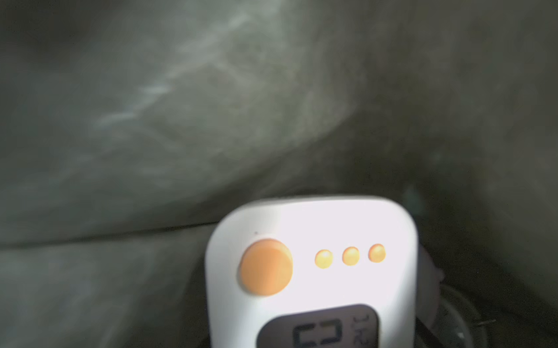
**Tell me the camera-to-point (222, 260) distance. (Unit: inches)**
Approximately 2.5 inches.

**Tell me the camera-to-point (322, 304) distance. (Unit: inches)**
Approximately 2.5 inches.

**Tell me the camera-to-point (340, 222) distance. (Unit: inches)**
Approximately 2.5 inches.

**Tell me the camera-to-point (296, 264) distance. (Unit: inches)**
Approximately 2.5 inches.

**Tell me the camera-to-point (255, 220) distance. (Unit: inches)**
Approximately 2.5 inches.

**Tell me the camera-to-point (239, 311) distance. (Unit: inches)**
Approximately 2.5 inches.

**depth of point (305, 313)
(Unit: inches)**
Approximately 2.5 inches.

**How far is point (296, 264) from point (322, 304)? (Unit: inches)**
Approximately 0.5 inches.

